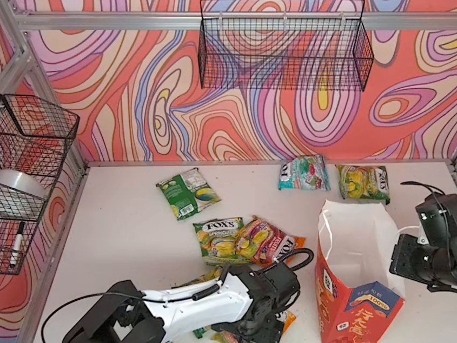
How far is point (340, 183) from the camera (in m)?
1.164
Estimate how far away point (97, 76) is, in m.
1.046
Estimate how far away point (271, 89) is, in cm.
110.4
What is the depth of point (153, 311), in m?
0.481
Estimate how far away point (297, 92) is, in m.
1.111
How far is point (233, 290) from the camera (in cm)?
59.6
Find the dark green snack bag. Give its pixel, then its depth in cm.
(186, 192), 113.5 cm
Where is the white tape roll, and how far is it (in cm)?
(20, 181), 75.0 cm
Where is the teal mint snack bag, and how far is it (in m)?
(301, 173), 1.169 m
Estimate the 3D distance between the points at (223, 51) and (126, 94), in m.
0.299
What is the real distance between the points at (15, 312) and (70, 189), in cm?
40.8
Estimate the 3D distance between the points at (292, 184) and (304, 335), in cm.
44.5
